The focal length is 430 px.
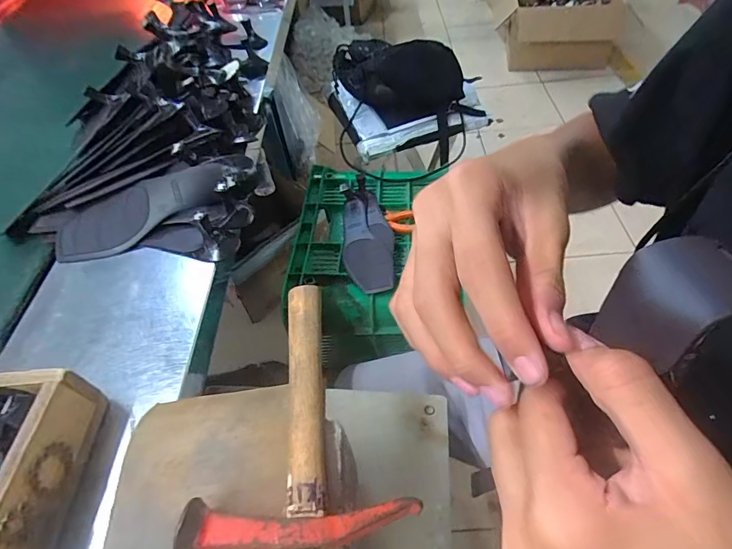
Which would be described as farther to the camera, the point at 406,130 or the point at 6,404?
the point at 406,130

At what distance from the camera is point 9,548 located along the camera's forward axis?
11.19 inches

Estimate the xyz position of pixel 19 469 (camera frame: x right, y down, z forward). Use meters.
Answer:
(-0.236, 0.133, 0.301)

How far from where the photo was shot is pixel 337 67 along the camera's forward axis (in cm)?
96.2

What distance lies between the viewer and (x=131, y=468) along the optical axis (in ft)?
1.060

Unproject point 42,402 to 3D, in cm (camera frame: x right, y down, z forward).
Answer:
(-24.0, 9.5, 32.7)

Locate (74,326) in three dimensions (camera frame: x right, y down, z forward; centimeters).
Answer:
(-30.1, 5.4, 45.4)

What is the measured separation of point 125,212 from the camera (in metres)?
0.527

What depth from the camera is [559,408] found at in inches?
6.13

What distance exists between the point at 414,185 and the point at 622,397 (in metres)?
0.786

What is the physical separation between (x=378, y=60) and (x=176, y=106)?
53.9cm

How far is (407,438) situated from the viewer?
46.5cm

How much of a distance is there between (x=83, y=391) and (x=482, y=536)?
3.020 feet

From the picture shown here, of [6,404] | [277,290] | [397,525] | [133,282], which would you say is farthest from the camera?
[277,290]

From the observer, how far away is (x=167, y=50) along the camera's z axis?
0.678m

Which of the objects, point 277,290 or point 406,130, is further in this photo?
point 277,290

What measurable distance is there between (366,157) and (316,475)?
29.89 inches

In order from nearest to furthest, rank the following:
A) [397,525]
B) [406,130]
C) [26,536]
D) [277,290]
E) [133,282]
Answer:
[26,536] < [397,525] < [133,282] < [406,130] < [277,290]

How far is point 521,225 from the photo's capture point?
0.625ft

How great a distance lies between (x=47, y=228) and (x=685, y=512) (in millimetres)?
653

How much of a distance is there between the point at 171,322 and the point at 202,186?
17.6cm

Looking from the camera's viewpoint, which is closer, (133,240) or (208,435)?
(208,435)

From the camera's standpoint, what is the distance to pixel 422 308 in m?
0.176
